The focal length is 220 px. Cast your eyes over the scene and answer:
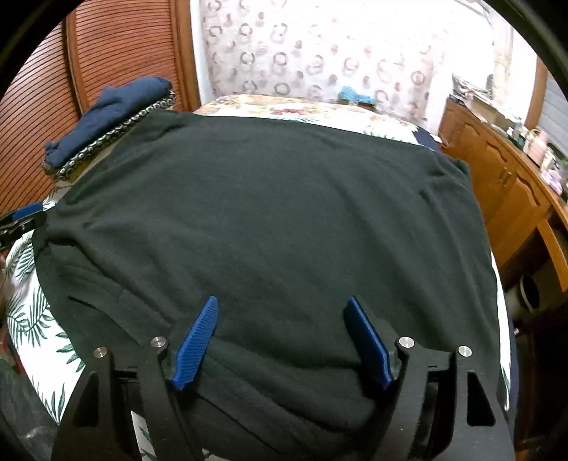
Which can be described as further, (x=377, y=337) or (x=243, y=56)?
(x=243, y=56)

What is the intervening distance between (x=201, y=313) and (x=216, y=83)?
7.836ft

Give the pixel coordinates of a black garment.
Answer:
(266, 213)

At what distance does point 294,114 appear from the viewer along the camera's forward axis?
42.33 inches

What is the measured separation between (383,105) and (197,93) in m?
1.825

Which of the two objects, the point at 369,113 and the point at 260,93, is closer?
the point at 369,113

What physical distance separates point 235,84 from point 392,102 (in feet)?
4.808

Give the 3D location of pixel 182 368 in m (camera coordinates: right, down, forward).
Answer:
(-0.035, 0.044, 0.060)

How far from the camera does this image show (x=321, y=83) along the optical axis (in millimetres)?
1560

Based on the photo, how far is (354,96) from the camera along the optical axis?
1.489 meters

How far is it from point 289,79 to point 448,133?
1.494 meters

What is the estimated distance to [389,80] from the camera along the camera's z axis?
1341 millimetres

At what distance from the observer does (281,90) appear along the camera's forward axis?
1.690 meters

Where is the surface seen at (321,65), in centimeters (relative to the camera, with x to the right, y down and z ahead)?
(31.6, -149.9, 142.8)

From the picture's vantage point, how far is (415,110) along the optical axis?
1450 mm

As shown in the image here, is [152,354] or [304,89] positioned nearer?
[152,354]

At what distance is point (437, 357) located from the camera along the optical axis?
62 millimetres

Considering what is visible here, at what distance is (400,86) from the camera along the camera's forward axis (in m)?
1.346
